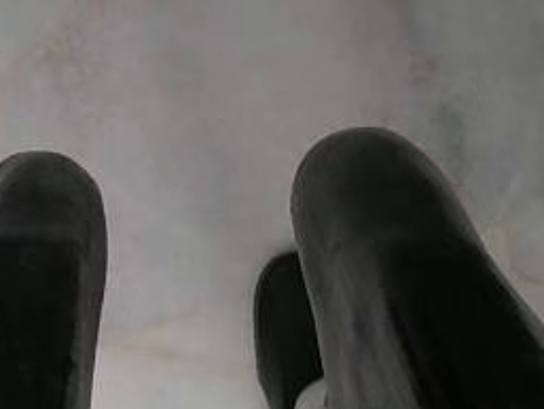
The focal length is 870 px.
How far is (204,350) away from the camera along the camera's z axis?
653 mm

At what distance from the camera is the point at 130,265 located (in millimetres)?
649

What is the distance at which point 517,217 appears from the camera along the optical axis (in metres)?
0.669

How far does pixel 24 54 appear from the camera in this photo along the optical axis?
0.639 metres

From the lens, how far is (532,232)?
670 millimetres

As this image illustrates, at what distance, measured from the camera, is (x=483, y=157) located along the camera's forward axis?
26.19 inches

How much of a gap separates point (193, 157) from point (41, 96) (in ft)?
0.414

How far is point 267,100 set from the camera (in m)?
0.652

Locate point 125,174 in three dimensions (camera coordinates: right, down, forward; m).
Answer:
(-0.111, -0.023, 0.647)

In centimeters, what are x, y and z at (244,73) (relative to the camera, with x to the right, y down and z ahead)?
(-2.2, -9.9, 65.0)

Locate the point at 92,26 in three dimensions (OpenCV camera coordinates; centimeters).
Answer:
(-13.7, -13.6, 64.2)

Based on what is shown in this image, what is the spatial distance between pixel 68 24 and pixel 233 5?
12.7cm

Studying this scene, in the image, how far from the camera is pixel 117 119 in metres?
0.646

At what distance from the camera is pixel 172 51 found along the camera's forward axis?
64.6 cm
